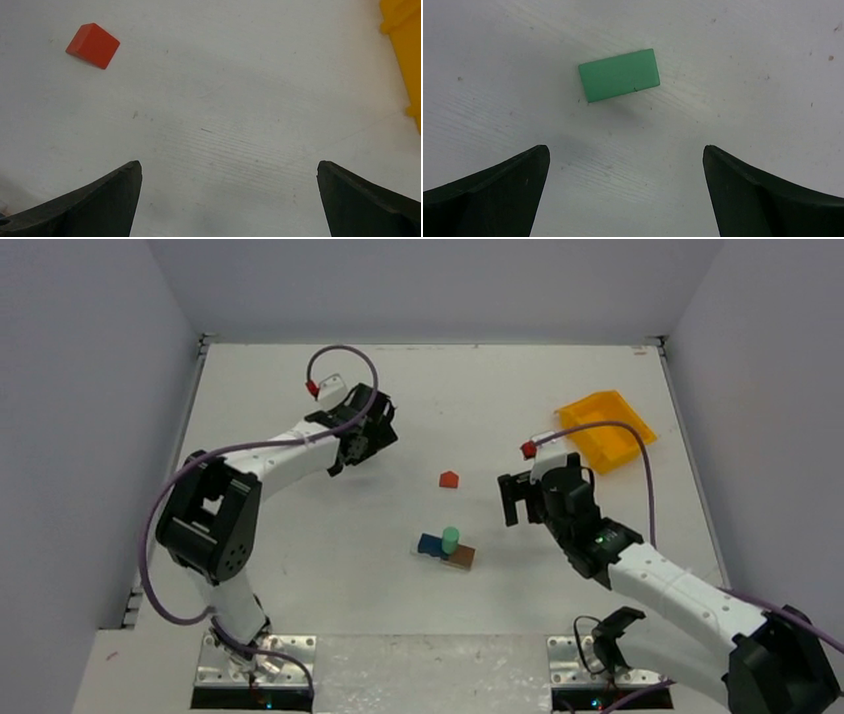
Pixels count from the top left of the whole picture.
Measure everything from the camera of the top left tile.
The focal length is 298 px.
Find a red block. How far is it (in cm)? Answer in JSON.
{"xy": [92, 45], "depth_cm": 24.3}
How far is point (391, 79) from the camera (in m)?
0.28
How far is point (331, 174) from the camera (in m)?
0.13
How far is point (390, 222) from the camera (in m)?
0.08
